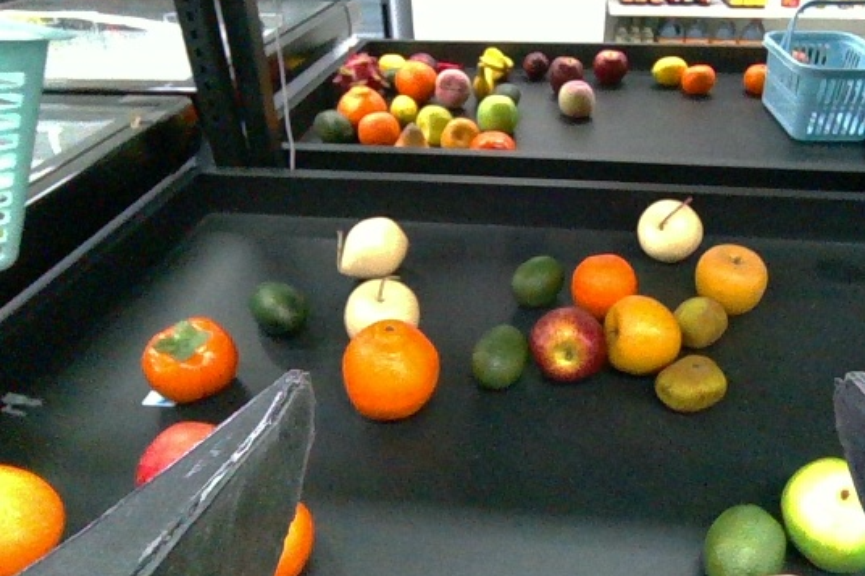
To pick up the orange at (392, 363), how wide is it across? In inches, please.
approximately 3.7 inches
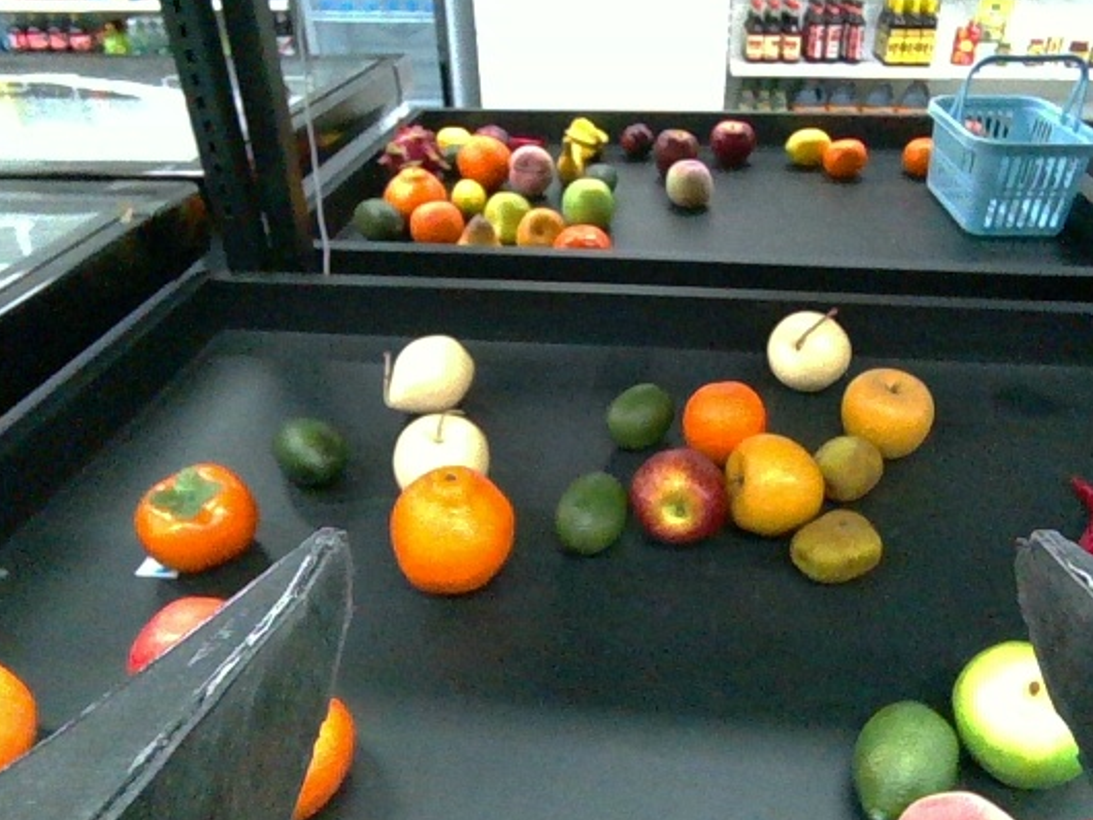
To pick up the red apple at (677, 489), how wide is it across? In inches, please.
approximately 3.1 inches
